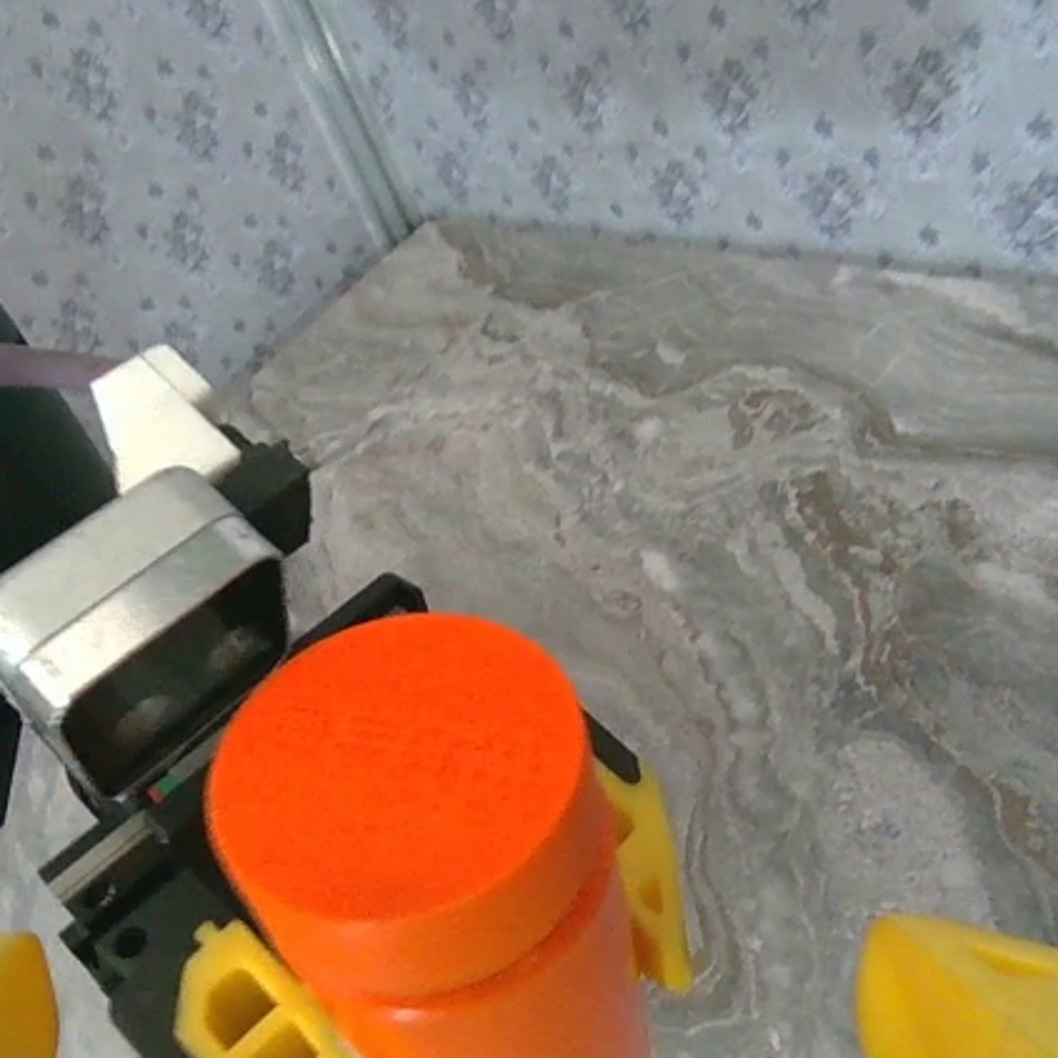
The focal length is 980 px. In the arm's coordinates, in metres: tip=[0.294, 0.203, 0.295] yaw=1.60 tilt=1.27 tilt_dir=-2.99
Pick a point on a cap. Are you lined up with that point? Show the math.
Cap: at (396, 764)
Going straight down, the gripper lands: below the image
Gap right in the image ≈ -0.009 m
Gap up in the image ≈ 0.030 m
Image right, in the arm's axes = (cos(yaw), sin(yaw)) = (cos(1.60), sin(1.60)) = (-0.029, 1.000)
Image up, in the arm's axes = (-sin(yaw), cos(yaw)) = (-1.000, -0.029)
Move = gap right × image right + gap up × image up = -0.009 × (-0.029, 1.000) + 0.030 × (-1.000, -0.029) = (-0.030, -0.010) m
New position = tip + move = (0.294, 0.203) + (-0.030, -0.010) = (0.264, 0.193) m
Length of the move = √((-0.030)² + (-0.010)²) = 0.032 m
Lined up (within 0.02 m)? 0.032 ≥ 0.02, so no
